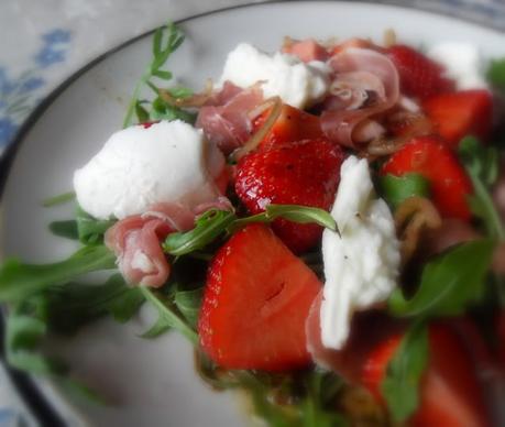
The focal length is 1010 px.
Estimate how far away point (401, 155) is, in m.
0.29
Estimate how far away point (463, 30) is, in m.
0.35
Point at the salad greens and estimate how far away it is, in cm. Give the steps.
Pixel: (233, 223)
Edge pixels: (165, 241), (330, 215)
Span in pixels = sqrt((330 - 165)^2 + (241 - 215)^2) = 167 px
Real span ≈ 4.6 cm
Distance = focal length * real span / span in pixels = 1010 * 4.6 / 167 = 27.8 cm
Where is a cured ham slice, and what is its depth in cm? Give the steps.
Pixel: (150, 238)
Edge pixels: (118, 266), (224, 197)
Span in pixels = sqrt((224 - 118)^2 + (266 - 197)^2) = 126 px
Real span ≈ 3.5 cm
Distance = focal length * real span / span in pixels = 1010 * 3.5 / 126 = 28.1 cm
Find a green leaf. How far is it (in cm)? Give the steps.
Pixel: (288, 215)
Edge pixels: (230, 225), (332, 217)
Span in pixels = sqrt((332 - 230)^2 + (225 - 217)^2) = 102 px
Real span ≈ 2.8 cm
Distance = focal length * real span / span in pixels = 1010 * 2.8 / 102 = 27.7 cm
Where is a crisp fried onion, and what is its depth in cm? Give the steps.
Pixel: (263, 129)
Edge pixels: (238, 160), (278, 97)
Span in pixels = sqrt((278 - 238)^2 + (160 - 97)^2) = 75 px
Real span ≈ 2.3 cm
Distance = focal length * real span / span in pixels = 1010 * 2.3 / 75 = 31.0 cm
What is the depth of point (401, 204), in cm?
27.3
